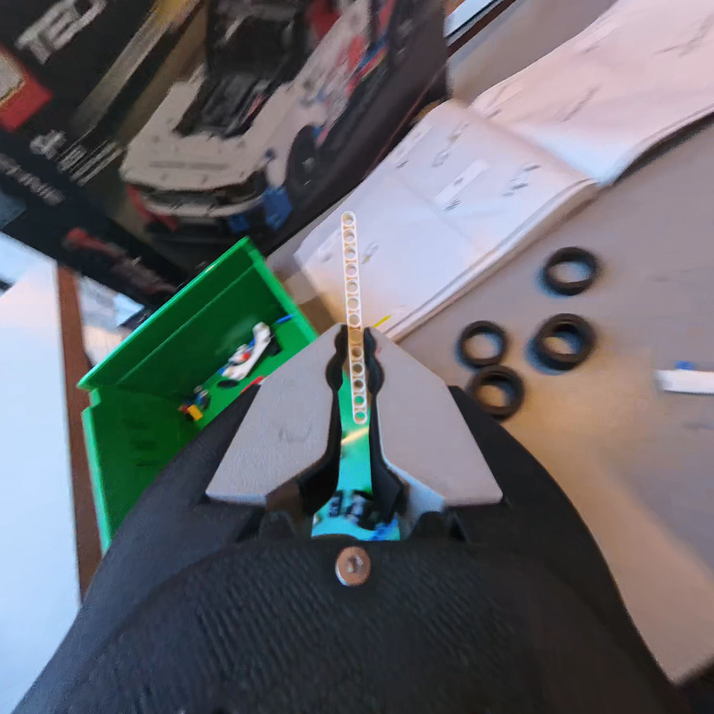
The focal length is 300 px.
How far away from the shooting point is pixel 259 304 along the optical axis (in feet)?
1.090

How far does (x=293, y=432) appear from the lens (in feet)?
0.259

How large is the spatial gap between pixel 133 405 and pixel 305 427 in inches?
12.47

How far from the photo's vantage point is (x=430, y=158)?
325 millimetres

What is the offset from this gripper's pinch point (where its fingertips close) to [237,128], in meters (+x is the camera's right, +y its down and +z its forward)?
(-0.113, -0.203, 0.133)

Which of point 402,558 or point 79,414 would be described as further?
point 79,414

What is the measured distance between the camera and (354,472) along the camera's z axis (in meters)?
0.274

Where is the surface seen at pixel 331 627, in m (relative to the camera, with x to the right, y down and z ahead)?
(-0.004, 0.039, 0.043)

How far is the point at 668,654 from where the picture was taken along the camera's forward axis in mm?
180

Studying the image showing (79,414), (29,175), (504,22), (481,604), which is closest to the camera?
(481,604)

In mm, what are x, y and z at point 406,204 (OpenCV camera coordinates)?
(54, -166, 327)

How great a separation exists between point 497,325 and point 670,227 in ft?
0.542

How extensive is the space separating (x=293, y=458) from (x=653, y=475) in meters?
0.266

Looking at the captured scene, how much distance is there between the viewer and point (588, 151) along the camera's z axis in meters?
0.277

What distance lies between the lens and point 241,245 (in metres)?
0.278

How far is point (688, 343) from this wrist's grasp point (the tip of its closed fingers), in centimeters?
26.0

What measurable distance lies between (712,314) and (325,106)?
0.385 m

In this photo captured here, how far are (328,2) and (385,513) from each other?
42.1 cm

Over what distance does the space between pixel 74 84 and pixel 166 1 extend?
87mm

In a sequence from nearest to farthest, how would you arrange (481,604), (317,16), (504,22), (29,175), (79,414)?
1. (481,604)
2. (29,175)
3. (317,16)
4. (79,414)
5. (504,22)

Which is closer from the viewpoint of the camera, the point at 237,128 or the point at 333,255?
the point at 237,128

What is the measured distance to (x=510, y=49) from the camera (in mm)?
383

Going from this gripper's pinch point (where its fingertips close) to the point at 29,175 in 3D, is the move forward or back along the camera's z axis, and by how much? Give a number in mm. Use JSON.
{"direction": "forward", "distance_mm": 82}

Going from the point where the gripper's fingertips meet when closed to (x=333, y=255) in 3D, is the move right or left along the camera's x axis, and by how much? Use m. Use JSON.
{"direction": "left", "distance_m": 0.028}

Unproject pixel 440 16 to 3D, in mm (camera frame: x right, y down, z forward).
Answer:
(83, -337, 297)

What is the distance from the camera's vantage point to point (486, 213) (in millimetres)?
284
